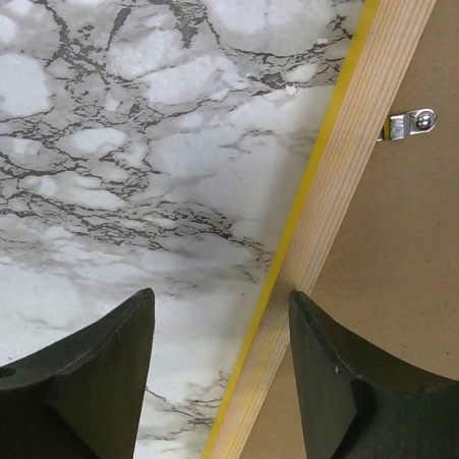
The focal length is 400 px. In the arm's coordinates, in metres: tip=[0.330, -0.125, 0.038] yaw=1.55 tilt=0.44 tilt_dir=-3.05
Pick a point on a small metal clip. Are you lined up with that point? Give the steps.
Small metal clip: pixel (420, 121)
Spot straight below the gripper: (226, 269)
Error right in the picture ≈ 0.065 m
Error up in the picture ≈ 0.062 m
Picture right, in the arm's axes = (cos(yaw), sin(yaw)) = (cos(1.55), sin(1.55)) = (0.021, 1.000)
Picture up, in the arm's axes = (-sin(yaw), cos(yaw)) = (-1.000, 0.021)
Move = error right · picture right + error up · picture up = 0.065 · (0.021, 1.000) + 0.062 · (-1.000, 0.021) = (-0.061, 0.066) m
New position = tip + move = (0.330, -0.125) + (-0.061, 0.066) = (0.269, -0.059) m
Length of the move = √((-0.061)² + 0.066²) = 0.090 m
Lined up (within 0.02 m)? 0.090 ≥ 0.02, so no
